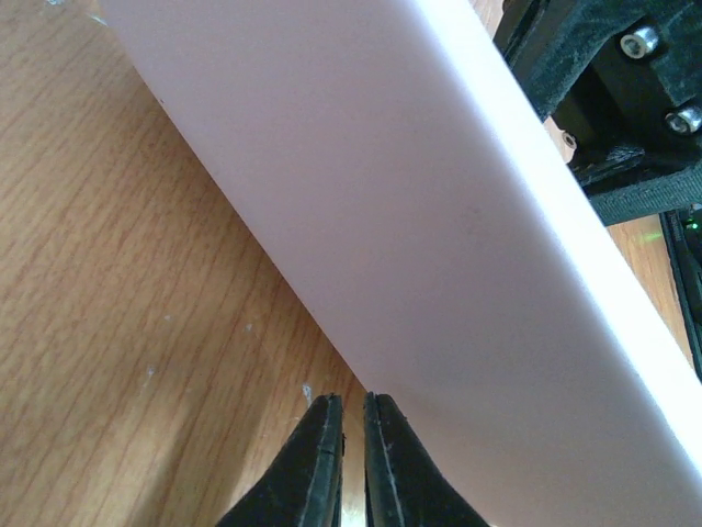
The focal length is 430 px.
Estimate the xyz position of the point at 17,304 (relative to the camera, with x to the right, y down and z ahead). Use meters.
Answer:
(-0.064, 0.008, 0.083)

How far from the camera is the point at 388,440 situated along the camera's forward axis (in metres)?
0.070

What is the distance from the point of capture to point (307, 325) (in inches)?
4.89

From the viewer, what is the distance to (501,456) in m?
0.084

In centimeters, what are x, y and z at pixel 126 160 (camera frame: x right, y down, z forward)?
(-5.5, -2.6, 10.6)

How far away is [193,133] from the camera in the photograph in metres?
0.093

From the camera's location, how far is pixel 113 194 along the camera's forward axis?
102mm

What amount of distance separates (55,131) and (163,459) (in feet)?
0.255

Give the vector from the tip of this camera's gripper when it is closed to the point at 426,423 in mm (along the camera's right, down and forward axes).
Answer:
(16, 0, 0)

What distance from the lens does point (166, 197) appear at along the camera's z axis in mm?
110

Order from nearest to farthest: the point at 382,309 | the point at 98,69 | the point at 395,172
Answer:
the point at 395,172 < the point at 382,309 < the point at 98,69

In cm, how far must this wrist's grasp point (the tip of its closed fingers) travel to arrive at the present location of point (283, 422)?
2.3

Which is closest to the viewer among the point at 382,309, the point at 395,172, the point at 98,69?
the point at 395,172

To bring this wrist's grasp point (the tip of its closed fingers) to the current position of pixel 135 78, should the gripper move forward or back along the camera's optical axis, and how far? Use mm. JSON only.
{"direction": "forward", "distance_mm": 20}

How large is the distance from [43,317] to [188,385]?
0.032m

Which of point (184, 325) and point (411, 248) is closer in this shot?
point (411, 248)

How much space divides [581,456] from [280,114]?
0.076 meters

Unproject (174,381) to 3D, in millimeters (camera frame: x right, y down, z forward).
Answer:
(-39, 26, 96)

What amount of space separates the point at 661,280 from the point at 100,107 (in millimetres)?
422

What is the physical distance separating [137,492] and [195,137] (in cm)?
7.4

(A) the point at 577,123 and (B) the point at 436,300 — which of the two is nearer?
(B) the point at 436,300

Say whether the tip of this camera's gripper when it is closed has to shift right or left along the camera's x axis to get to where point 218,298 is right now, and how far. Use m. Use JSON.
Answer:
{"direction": "left", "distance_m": 0.034}

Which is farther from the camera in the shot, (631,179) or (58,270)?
(631,179)

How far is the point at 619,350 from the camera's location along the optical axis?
5.7 centimetres

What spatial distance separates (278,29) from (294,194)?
3.0cm

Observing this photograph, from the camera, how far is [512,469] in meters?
0.084

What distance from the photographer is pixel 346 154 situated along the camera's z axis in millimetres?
69
